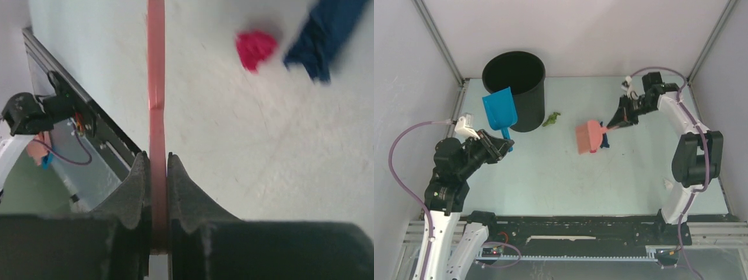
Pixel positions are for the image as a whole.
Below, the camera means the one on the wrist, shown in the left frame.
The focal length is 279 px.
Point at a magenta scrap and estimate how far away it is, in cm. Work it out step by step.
Pixel: (256, 47)
Edge pixels: (239, 32), (267, 60)
Span in pixels = √((267 − 239)² + (60 − 32)²) = 40 px
Actual span ≈ 3.7 cm
Distance = focal length × actual span / span in pixels = 279 × 3.7 / 40 = 25.8 cm
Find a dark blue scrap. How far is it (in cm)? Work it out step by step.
Pixel: (333, 23)
Edge pixels: (310, 9), (353, 31)
Span in pixels = √((353 − 310)² + (31 − 9)²) = 48 px
Actual span ≈ 3.3 cm
Distance = focal length × actual span / span in pixels = 279 × 3.3 / 48 = 19.2 cm
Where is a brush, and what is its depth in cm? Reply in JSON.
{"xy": [156, 67], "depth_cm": 15.1}
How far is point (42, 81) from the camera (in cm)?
81.5
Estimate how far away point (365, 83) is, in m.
0.201
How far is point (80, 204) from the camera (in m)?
1.017
